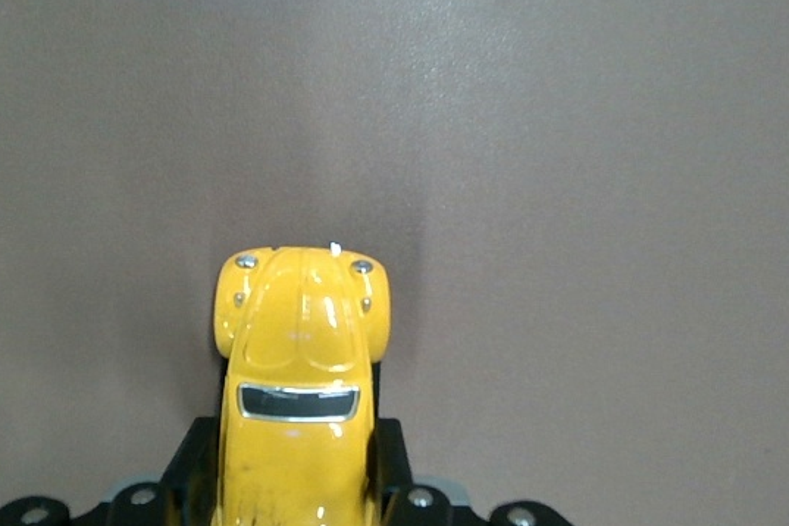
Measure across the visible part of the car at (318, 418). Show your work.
Physical size ≈ 3.7 cm
Endpoints: (220, 417), (374, 420)
Size in the image = √((374 - 220)² + (420 - 417)²) = 154 px
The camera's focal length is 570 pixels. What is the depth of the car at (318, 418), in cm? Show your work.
Distance from the camera = focal length · physical size / size in the image = 570 · 3.7 / 154 = 13.7 cm
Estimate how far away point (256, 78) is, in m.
0.16
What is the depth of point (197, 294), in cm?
16.1
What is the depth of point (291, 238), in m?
0.16
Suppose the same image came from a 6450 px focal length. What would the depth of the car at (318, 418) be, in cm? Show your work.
Distance from the camera = focal length · physical size / size in the image = 6450 · 3.7 / 154 = 155.0 cm
